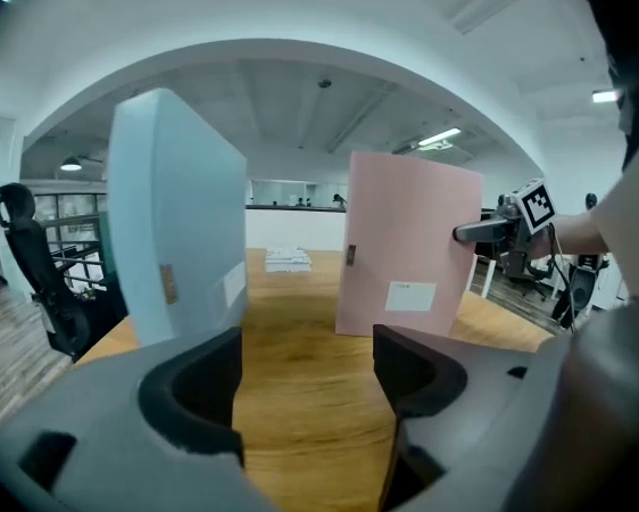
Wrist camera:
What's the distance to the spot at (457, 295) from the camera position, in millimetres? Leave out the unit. 266
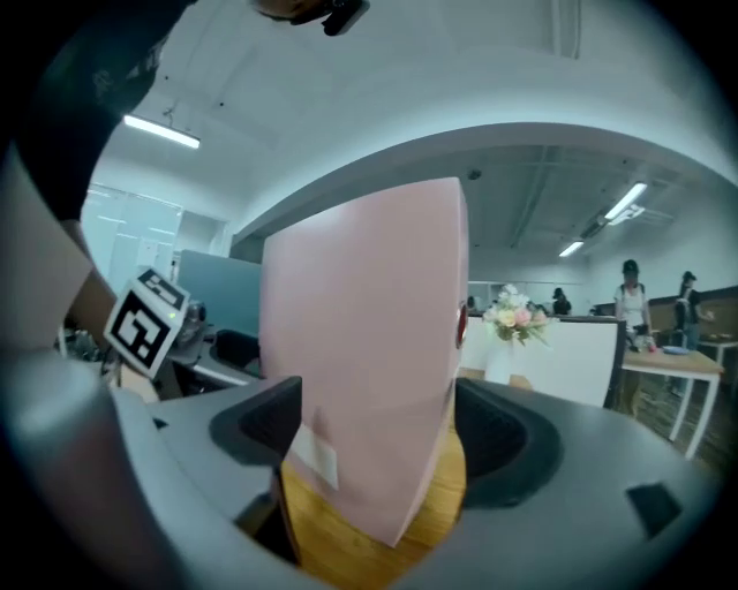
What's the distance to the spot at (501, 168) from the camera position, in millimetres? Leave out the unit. 2257
